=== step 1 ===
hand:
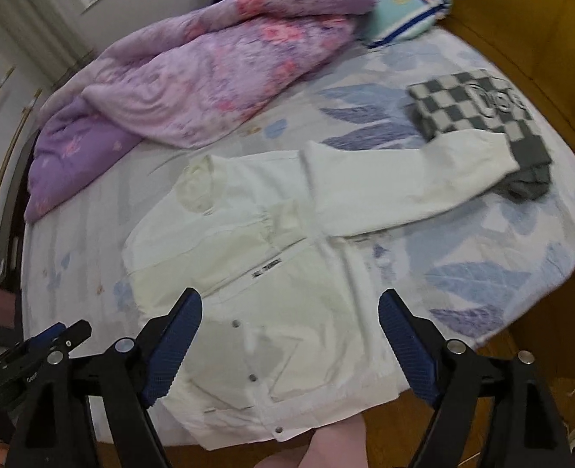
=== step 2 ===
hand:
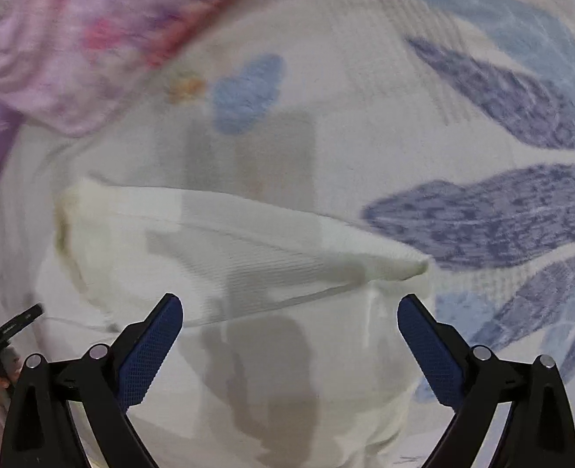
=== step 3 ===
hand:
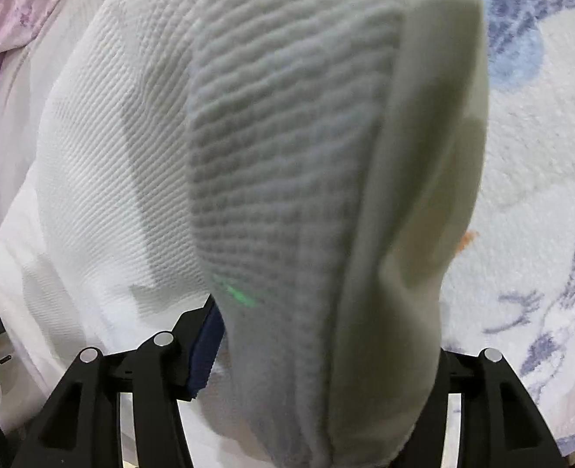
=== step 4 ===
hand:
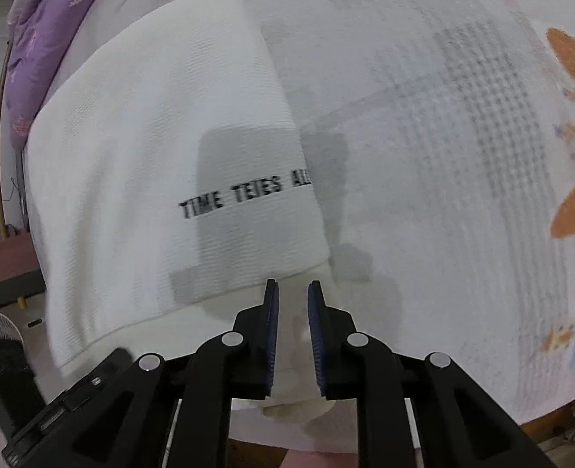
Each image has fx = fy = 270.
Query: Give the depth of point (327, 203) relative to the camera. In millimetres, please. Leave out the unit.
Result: 175
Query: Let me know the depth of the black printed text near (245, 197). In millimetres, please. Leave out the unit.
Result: 141
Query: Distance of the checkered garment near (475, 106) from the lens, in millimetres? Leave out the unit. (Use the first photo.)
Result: 468
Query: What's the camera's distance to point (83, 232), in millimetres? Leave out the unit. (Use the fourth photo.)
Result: 144
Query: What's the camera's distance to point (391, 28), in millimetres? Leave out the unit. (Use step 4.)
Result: 126
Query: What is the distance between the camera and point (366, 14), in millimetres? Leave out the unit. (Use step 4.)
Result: 130
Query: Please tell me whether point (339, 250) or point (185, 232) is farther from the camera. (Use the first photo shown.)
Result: point (185, 232)
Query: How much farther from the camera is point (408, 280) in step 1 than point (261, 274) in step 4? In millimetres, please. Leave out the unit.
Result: 343
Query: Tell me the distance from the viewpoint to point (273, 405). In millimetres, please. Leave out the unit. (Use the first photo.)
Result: 436
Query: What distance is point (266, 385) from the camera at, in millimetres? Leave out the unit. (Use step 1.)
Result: 452
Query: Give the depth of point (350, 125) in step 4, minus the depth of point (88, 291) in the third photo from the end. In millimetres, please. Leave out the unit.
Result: -102
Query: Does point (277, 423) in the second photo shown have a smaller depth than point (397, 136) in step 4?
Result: no
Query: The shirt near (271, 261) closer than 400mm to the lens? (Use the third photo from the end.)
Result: yes
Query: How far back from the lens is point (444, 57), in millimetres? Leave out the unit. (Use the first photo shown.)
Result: 633
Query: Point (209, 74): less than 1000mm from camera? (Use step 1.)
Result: yes
